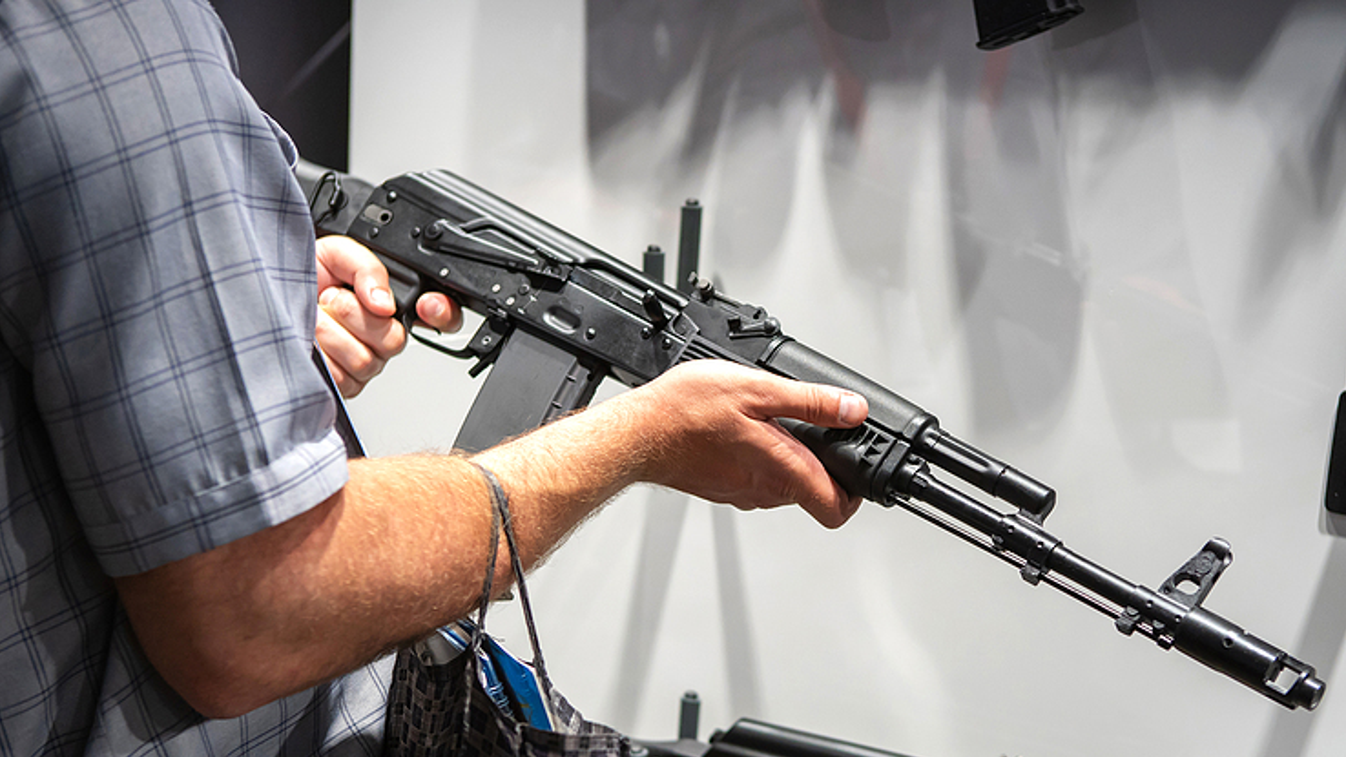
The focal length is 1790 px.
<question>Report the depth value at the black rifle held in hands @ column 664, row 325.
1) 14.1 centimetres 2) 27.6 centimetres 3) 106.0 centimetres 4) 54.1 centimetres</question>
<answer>3) 106.0 centimetres</answer>
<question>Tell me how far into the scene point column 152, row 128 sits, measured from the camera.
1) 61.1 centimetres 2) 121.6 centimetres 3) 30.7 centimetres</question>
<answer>1) 61.1 centimetres</answer>
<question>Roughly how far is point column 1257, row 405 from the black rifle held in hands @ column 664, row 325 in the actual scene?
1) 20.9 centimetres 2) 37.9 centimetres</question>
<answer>2) 37.9 centimetres</answer>
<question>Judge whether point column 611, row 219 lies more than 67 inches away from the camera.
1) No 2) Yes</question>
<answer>1) No</answer>
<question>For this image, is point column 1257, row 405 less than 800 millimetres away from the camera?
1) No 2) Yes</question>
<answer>1) No</answer>
